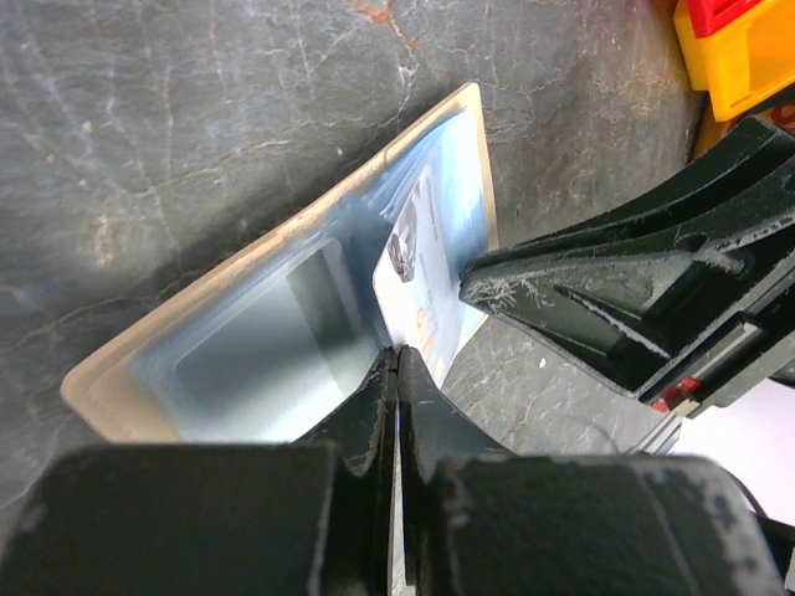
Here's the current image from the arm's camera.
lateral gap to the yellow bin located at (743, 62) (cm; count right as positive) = +24.9
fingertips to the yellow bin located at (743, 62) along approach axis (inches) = 10.8
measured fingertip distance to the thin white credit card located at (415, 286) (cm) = 2.7
